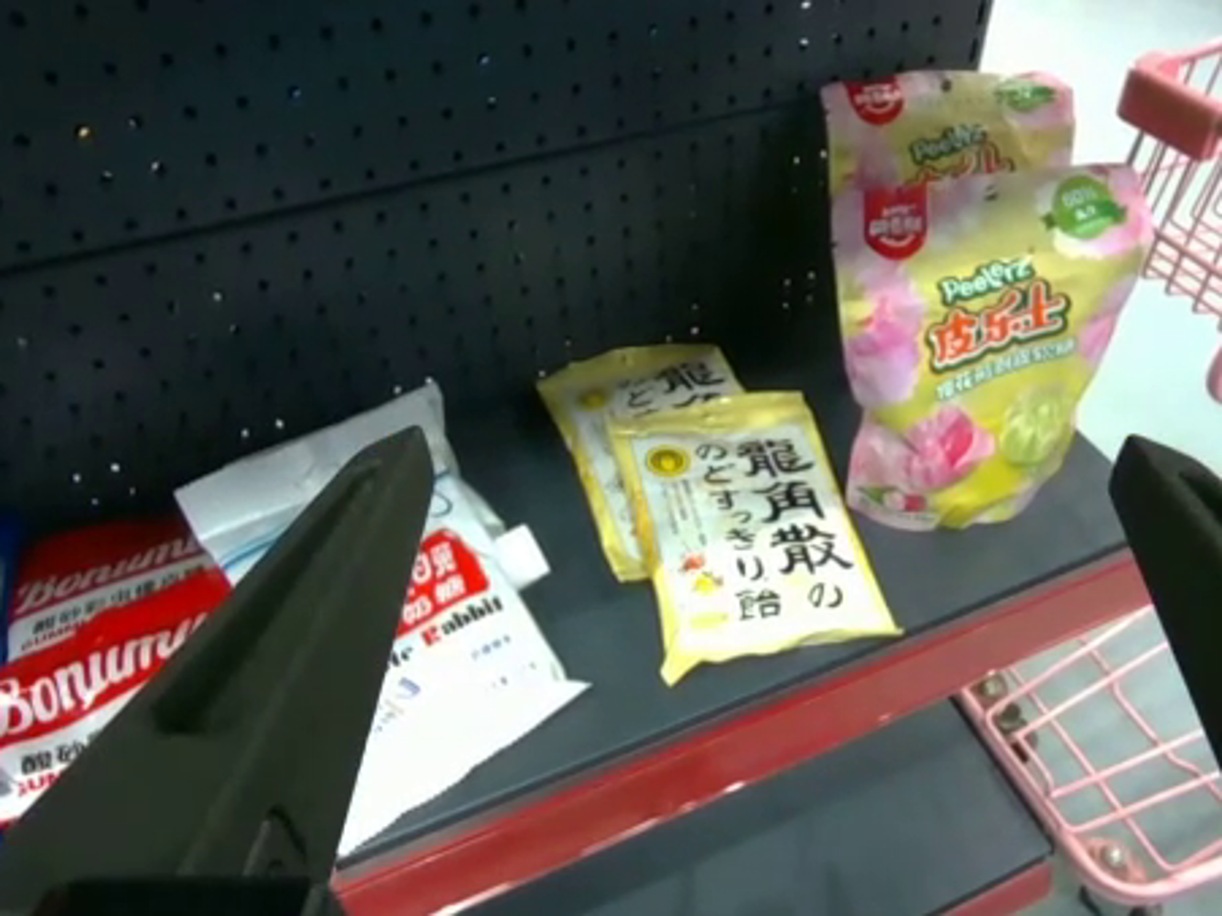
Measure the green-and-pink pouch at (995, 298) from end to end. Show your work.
Real size ≈ 20.2 cm
Edge pixels: (989, 176), (1006, 520)
Size in the image = √((1006 − 989)² + (520 − 176)²) = 344 px
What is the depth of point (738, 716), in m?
0.47
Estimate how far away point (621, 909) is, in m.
0.77
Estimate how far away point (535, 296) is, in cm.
58.4
